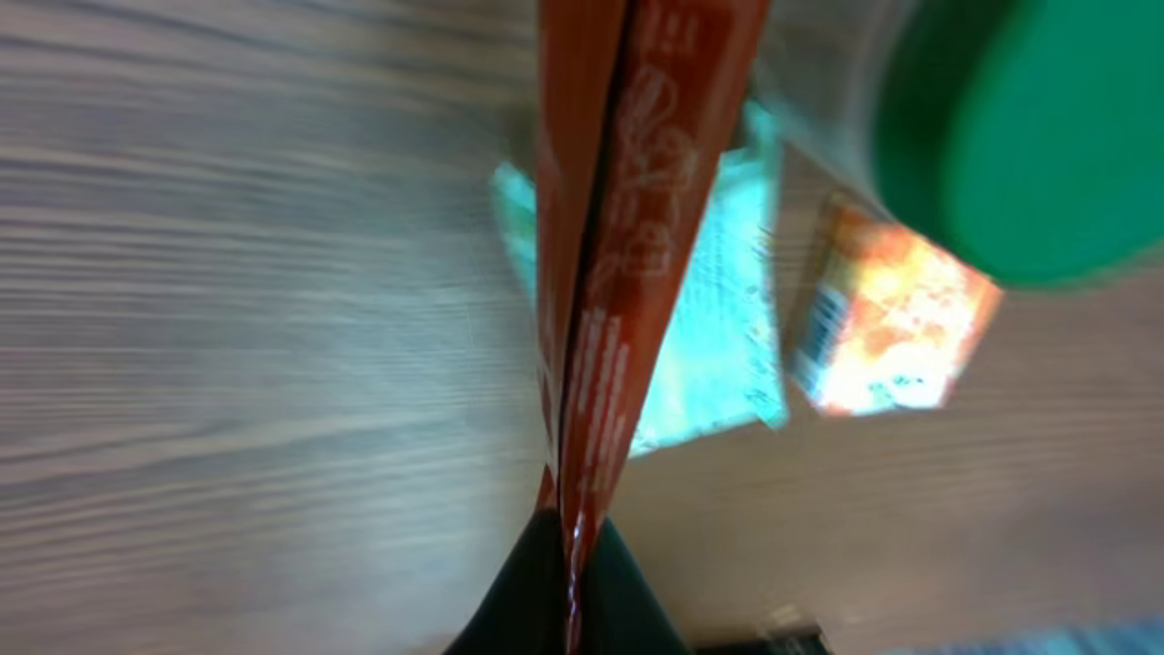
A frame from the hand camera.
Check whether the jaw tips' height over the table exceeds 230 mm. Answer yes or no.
No.
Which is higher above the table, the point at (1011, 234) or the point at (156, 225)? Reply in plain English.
It's the point at (1011, 234).
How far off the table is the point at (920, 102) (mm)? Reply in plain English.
Its height is 78 mm.
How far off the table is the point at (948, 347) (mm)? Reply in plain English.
It's 30 mm up.
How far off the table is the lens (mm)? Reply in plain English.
It's 161 mm up.
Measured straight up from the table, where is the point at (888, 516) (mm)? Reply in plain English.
It's 0 mm up.
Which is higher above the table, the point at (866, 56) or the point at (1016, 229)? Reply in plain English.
The point at (1016, 229) is higher.
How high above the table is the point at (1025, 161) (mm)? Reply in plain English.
It's 86 mm up.
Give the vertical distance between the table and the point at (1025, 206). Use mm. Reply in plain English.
Its height is 86 mm.
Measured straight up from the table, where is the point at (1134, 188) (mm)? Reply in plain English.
Its height is 86 mm.
